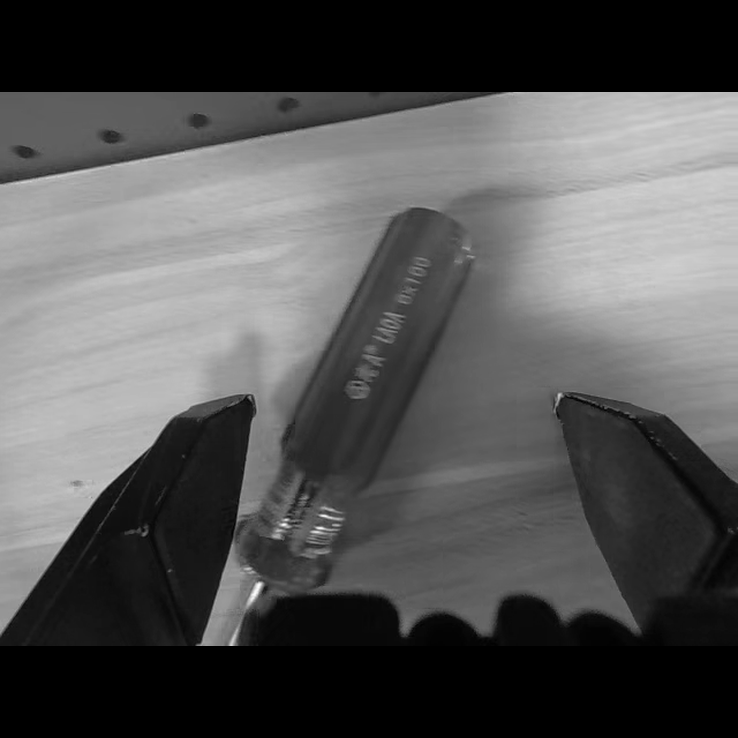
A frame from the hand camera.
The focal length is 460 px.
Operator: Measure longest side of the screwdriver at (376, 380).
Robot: Approximately 9.0 cm
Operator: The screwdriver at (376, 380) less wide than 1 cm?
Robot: Nope
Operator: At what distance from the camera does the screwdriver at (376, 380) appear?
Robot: Approximately 9.9 cm
